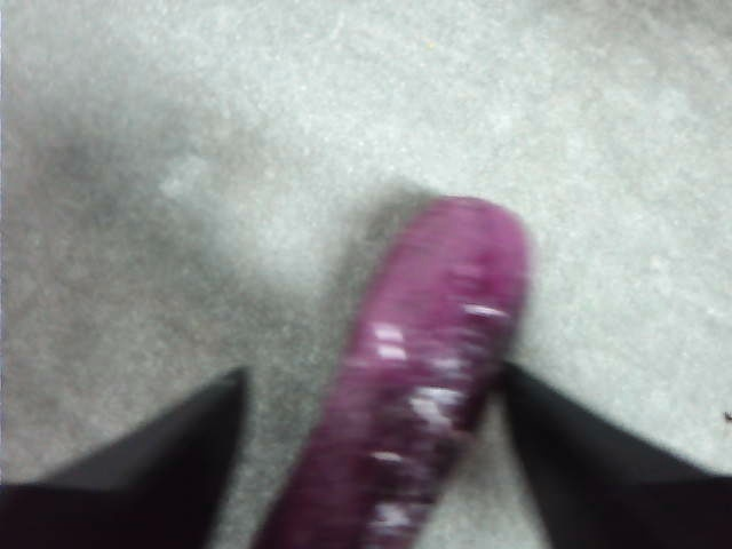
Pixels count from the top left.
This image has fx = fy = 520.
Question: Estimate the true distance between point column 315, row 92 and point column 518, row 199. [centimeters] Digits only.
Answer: 7.3

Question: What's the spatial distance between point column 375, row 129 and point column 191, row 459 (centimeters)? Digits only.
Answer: 11.1

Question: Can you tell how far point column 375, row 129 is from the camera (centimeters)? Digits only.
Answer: 16.5

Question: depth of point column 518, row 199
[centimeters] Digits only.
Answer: 16.1

